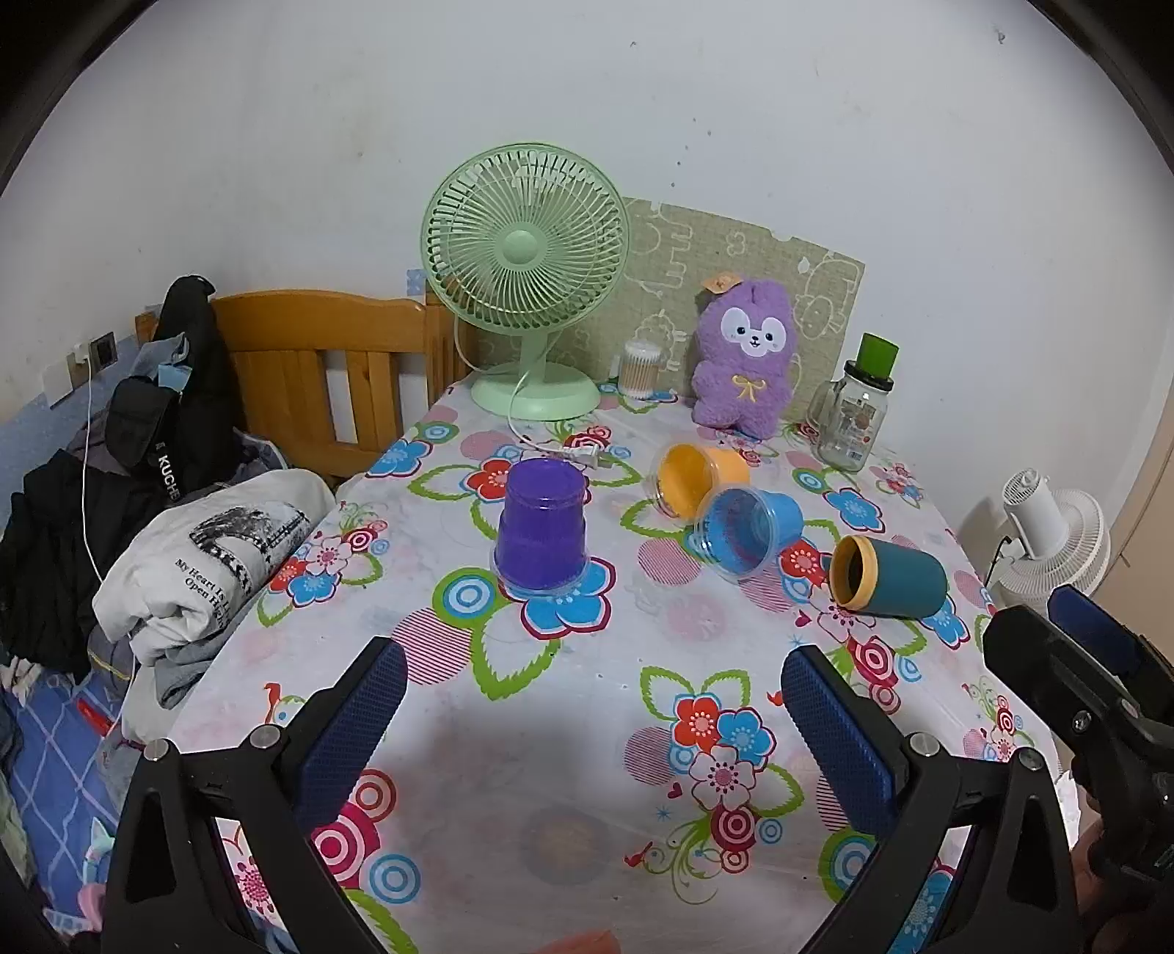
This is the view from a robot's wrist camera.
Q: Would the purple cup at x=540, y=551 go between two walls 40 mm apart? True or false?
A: false
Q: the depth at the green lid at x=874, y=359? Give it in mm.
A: 475 mm
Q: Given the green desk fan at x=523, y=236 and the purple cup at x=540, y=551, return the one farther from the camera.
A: the green desk fan
